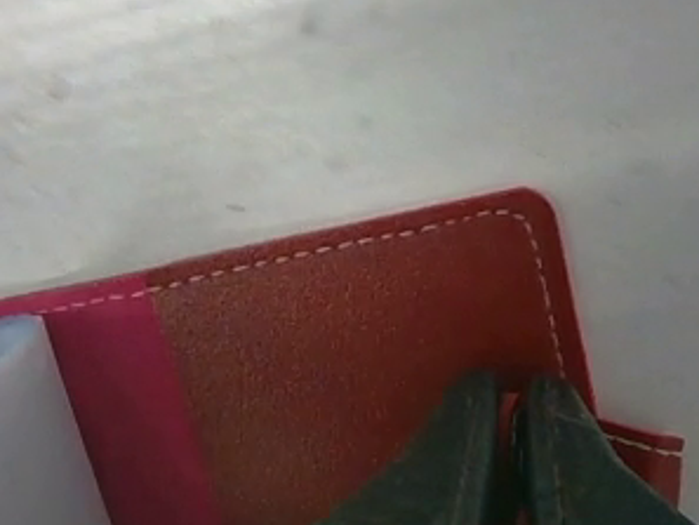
Input: Distance from the spot at (x=646, y=507) to the spot at (x=410, y=521), in centimetres?
Output: My estimate is 2.2 cm.
Input: What distance separates the spot at (x=410, y=92) from the camera, in centimetres?
Output: 14.4 cm.
Input: How far away does the spot at (x=563, y=333) sit from the point where this was shot, in centimetres?
Output: Somewhere near 14.8 cm.
